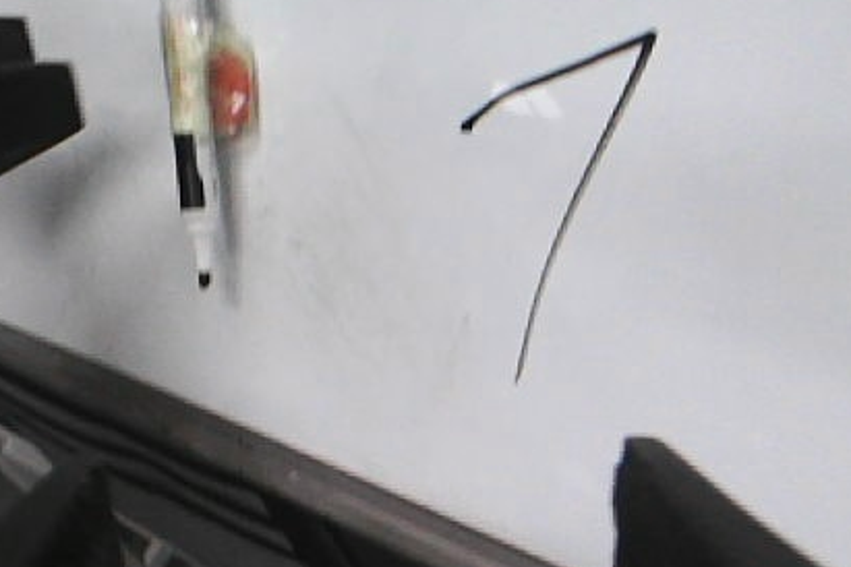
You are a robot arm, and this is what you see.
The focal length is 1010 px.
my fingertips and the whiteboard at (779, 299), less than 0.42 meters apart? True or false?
true
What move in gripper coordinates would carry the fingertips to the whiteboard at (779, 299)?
0.110 meters to the right, 0.035 meters down, 0.141 meters forward
